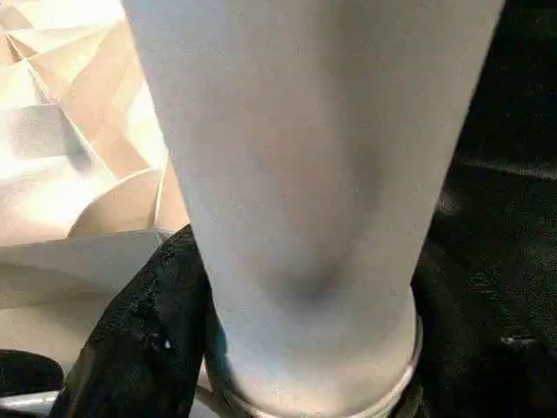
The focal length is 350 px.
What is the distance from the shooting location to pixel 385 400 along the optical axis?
7.5 cm

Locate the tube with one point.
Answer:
(305, 174)
